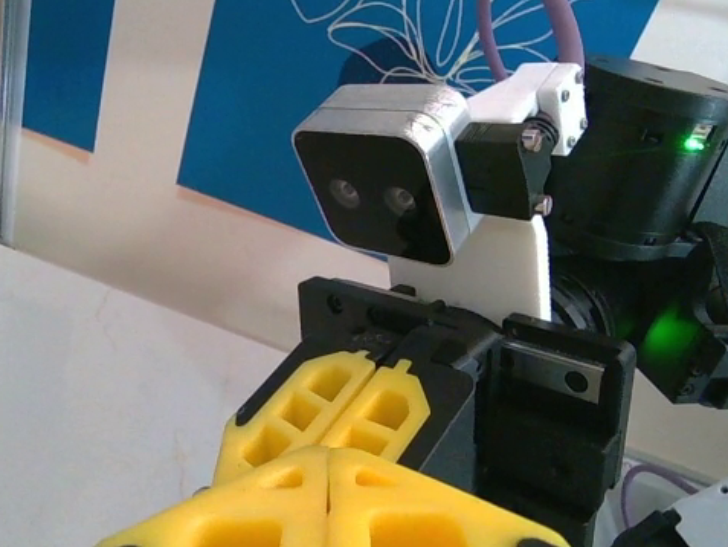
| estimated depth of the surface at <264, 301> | 75.6 cm |
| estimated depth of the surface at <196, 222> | 72.5 cm |
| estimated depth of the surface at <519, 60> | 60.3 cm |
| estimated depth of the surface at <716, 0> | 56.2 cm |
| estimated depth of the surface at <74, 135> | 69.8 cm |
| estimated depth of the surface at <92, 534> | 43.9 cm |
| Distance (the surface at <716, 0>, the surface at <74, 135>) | 69.3 cm |
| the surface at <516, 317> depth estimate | 17.2 cm |
